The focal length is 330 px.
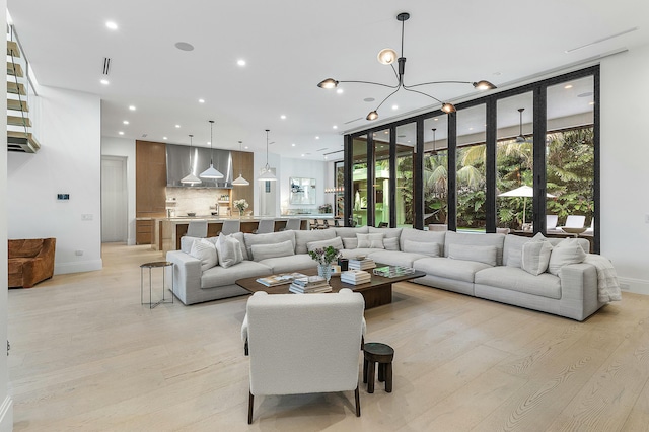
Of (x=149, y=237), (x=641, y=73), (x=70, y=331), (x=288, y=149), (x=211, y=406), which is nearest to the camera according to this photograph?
(x=211, y=406)

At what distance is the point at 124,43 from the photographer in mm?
4215

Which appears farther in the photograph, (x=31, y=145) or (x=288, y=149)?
(x=288, y=149)

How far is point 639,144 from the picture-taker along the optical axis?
4.42m

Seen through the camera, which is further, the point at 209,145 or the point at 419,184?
the point at 209,145

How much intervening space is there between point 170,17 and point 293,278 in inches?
128

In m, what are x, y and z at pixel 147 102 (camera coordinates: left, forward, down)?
(3.60, 6.62, -2.30)

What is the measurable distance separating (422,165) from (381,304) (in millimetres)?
3990

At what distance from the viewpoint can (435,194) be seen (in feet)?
23.4

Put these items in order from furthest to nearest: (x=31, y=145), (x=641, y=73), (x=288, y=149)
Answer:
(x=288, y=149)
(x=31, y=145)
(x=641, y=73)

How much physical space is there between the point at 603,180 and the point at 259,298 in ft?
17.7

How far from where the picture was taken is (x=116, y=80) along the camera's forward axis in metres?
5.46

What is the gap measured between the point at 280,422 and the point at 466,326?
7.54ft

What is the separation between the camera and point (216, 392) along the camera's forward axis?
7.16 feet

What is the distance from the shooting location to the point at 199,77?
5.32 m

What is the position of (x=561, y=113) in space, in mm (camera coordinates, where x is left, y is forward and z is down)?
(-4179, 5742, -1817)

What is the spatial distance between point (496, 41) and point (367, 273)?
3376mm

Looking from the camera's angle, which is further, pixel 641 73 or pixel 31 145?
pixel 31 145

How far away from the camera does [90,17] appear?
145 inches

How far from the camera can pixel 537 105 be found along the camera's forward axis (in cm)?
538

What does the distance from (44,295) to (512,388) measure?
18.5 feet

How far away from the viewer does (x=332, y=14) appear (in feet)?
11.8

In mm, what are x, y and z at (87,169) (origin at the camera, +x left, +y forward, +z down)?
(4472, 6145, -871)
